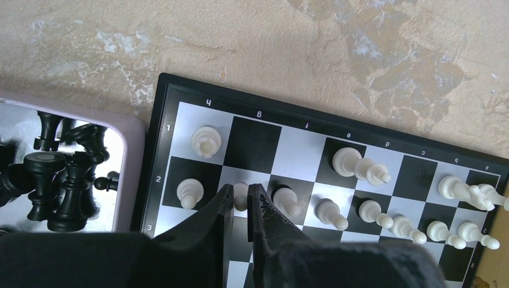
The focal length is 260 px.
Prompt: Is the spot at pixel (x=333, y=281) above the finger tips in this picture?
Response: No

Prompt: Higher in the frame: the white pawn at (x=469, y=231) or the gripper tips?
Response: The gripper tips

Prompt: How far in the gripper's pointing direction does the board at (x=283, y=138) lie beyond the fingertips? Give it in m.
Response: 0.034 m

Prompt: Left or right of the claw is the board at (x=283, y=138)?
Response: Right

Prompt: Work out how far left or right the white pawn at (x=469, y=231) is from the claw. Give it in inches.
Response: Right 6.9 in

